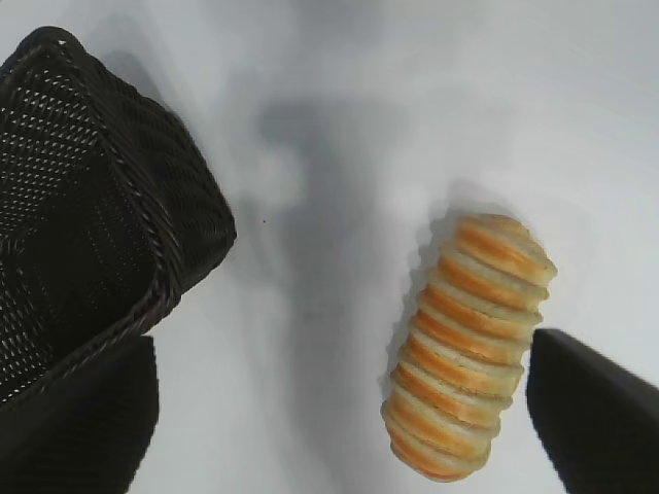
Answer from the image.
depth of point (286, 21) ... 0.354 m
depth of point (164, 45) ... 0.389 m
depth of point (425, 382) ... 0.270 m
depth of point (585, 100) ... 0.276 m
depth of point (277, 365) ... 0.353 m
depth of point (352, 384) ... 0.330 m
